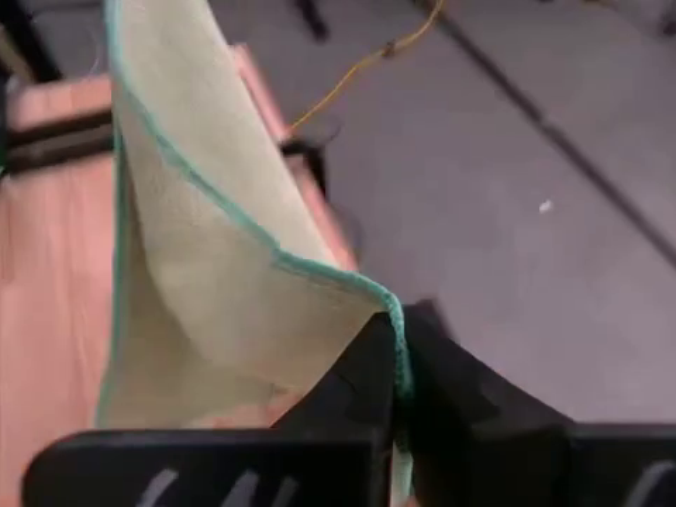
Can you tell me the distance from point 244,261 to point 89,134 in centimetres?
58.5

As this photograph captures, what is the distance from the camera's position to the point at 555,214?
171.7cm

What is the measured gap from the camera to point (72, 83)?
70.6 centimetres

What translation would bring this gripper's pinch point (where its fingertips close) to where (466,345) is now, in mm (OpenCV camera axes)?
(386, 267, 1293)

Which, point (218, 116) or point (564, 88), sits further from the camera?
point (564, 88)

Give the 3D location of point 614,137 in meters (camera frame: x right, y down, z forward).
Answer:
(1.234, -0.518, 1.985)

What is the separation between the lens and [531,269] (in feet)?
5.145

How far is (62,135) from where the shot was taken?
2.083 feet

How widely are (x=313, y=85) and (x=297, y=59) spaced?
8.94 inches

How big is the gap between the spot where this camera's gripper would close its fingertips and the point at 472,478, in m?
0.054

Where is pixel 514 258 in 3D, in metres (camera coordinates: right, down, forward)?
(0.627, 0.018, 1.596)

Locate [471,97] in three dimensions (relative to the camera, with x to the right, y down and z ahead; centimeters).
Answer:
(62.9, -73.4, 213.4)

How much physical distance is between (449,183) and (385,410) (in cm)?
182.3

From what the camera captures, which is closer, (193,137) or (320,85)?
(193,137)

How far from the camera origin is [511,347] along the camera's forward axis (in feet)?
4.588

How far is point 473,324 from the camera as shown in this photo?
1444 mm

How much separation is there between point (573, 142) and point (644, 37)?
3.707 feet

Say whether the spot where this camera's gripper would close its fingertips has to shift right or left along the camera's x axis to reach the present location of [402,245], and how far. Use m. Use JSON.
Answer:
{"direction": "right", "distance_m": 0.215}

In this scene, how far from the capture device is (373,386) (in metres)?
0.069

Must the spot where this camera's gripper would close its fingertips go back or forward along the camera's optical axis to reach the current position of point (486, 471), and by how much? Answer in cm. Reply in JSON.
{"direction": "back", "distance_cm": 5.7}

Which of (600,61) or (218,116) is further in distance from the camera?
(600,61)

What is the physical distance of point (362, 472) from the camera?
0.119 ft

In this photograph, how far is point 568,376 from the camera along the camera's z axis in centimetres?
134.2

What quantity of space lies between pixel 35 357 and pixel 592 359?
143.4 cm

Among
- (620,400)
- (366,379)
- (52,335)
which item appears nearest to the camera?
(366,379)

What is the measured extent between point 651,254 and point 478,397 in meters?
1.909

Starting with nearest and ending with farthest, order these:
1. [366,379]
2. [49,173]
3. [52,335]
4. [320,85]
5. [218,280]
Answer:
[366,379] < [218,280] < [52,335] < [49,173] < [320,85]
